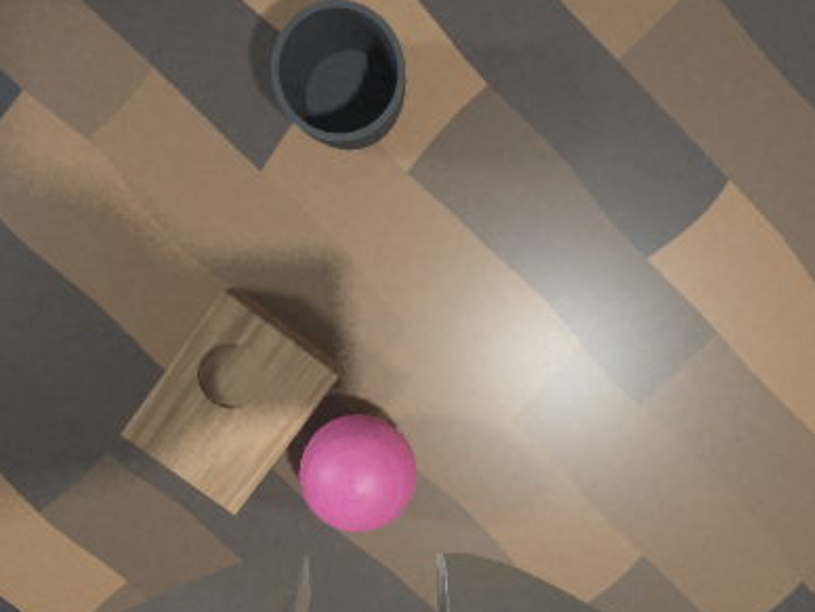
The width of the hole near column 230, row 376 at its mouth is 24 mm.
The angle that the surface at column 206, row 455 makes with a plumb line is 90 degrees.
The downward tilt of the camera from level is 85 degrees.
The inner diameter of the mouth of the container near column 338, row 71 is 37 mm.
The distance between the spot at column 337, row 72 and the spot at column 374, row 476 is 145 mm.
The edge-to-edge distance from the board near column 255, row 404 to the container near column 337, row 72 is 62 mm.
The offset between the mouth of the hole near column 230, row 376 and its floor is 4 mm.
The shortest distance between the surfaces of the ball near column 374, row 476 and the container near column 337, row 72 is 94 mm.
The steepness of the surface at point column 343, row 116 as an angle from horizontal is 0 degrees.
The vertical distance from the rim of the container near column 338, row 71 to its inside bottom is 42 mm.
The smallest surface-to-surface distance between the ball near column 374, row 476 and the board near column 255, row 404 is 6 mm.
